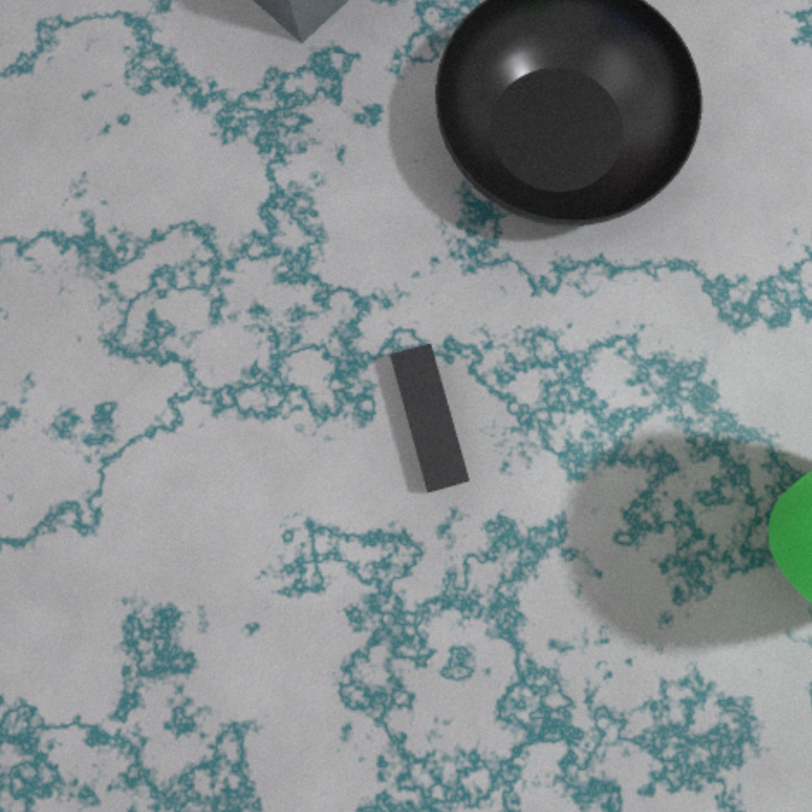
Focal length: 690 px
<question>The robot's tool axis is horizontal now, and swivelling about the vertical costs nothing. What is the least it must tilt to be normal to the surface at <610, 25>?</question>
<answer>approx. 42 deg</answer>
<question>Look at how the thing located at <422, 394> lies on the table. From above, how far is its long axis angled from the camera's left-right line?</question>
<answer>approx. 75 deg</answer>
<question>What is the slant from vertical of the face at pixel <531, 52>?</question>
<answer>approx. 60 deg</answer>
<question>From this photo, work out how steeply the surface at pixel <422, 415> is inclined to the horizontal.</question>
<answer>approx. 0 deg</answer>
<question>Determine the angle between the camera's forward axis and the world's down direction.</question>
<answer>approx. 7 deg</answer>
